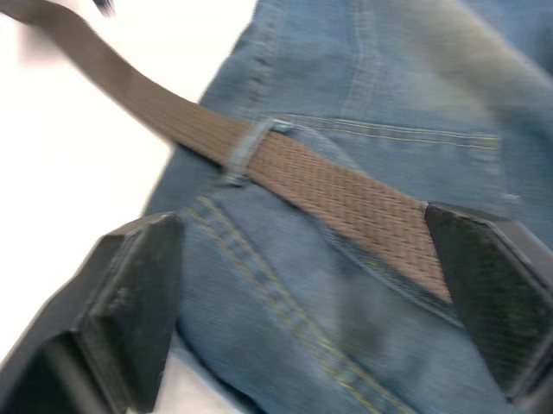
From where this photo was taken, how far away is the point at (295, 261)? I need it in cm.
The camera is 15.4 centimeters from the point at (295, 261).
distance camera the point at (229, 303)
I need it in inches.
It's 5.7 inches away.
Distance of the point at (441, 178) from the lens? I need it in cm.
Its depth is about 17.8 centimeters.
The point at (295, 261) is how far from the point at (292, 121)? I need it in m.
About 0.087 meters.
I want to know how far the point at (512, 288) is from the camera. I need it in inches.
About 2.5 inches.
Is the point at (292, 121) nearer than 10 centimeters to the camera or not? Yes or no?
no
